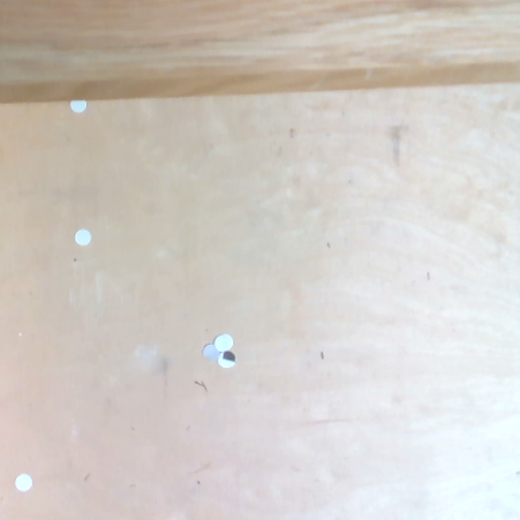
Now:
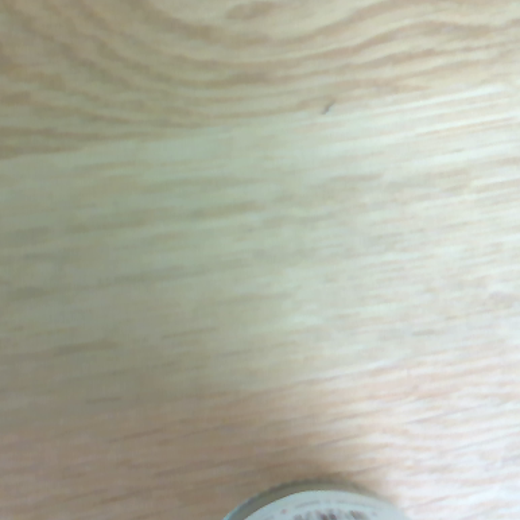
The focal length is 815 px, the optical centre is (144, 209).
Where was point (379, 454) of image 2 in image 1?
out of view
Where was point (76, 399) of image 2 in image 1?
out of view
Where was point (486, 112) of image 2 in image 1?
out of view
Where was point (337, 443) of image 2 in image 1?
out of view
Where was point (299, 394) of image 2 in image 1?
out of view
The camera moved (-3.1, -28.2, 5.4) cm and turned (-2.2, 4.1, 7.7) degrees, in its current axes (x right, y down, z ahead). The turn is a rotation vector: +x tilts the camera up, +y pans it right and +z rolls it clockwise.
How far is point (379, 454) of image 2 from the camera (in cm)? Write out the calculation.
Same point in image 1: out of view, so can't triangulate
Depth ~ 17.5 cm
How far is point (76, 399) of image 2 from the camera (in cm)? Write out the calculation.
Same point in image 1: out of view, so can't triangulate
Depth ~ 17.0 cm
